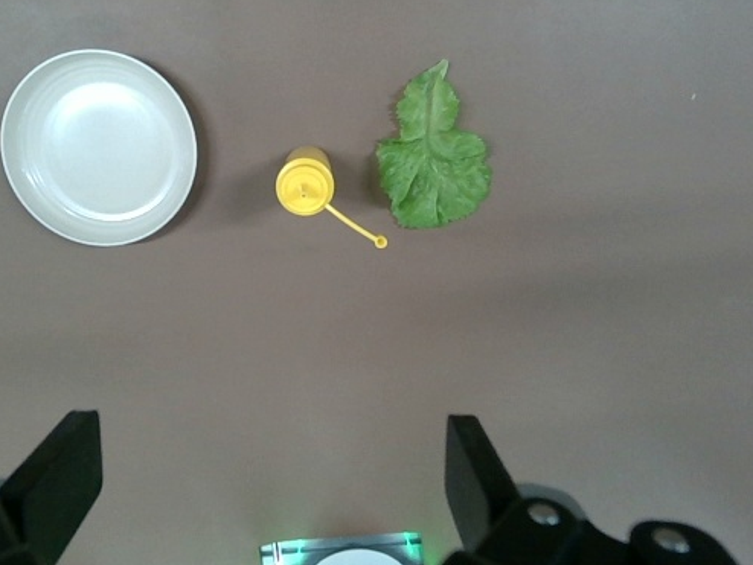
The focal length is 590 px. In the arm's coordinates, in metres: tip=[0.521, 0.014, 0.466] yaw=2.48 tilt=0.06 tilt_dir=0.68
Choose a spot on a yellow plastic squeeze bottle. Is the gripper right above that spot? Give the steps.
Yellow plastic squeeze bottle: pixel (305, 180)
Going straight down, the gripper lands at: (309, 192)
Gap right in the image ≈ 0.000 m
Gap up in the image ≈ 0.031 m
Image right, in the arm's axes = (cos(yaw), sin(yaw)) = (cos(2.48), sin(2.48)) = (-0.789, 0.614)
Image up, in the arm's axes = (-sin(yaw), cos(yaw)) = (-0.614, -0.789)
Move = gap right * image right + gap up * image up = 0.000 * (-0.789, 0.614) + 0.031 * (-0.614, -0.789) = (-0.019, -0.024) m
New position = tip + move = (0.521, 0.014) + (-0.019, -0.024) = (0.502, -0.010) m
Distance to move = sqrt((-0.019)^2 + (-0.024)^2) = 0.031 m
Lined up (within 0.02 m)? 0.031 >= 0.02, so no
